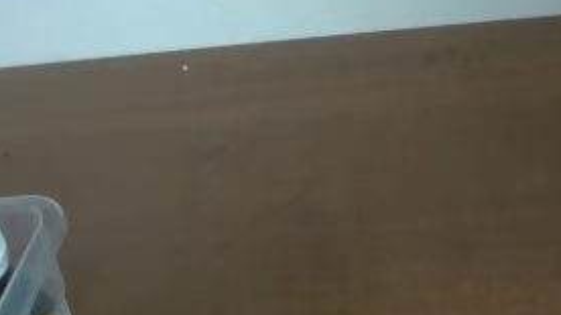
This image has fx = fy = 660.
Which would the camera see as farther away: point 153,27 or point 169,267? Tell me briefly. Of point 153,27 and point 169,267, the one with the larger depth is point 153,27.
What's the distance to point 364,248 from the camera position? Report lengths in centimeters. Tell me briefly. The camera sees point 364,248 at a depth of 36.5 cm.
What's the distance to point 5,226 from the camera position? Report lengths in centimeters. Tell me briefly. The depth of point 5,226 is 26.9 cm.
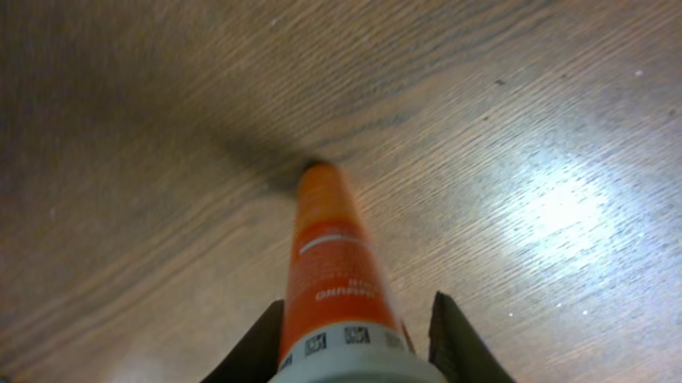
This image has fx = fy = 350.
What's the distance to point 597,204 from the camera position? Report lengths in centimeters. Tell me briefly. The camera sees point 597,204 at a depth of 18.5 cm.
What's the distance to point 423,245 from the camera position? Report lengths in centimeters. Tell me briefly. The depth of point 423,245 is 19.1 cm.
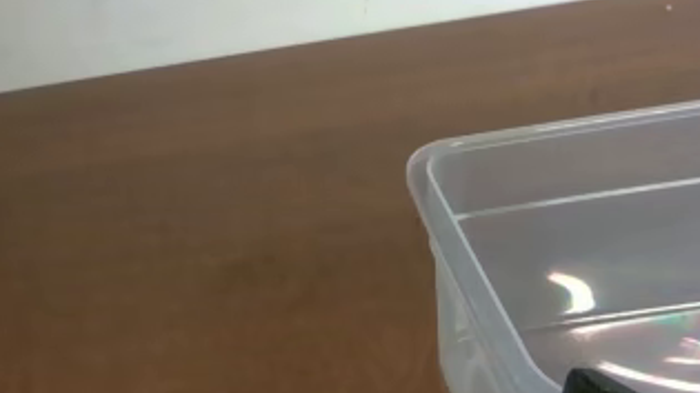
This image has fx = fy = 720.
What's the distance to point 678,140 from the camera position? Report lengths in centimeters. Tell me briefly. The camera sees point 678,140 at a depth of 29.9 cm.
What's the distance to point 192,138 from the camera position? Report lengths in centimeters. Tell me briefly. The depth of point 192,138 is 50.3 cm.
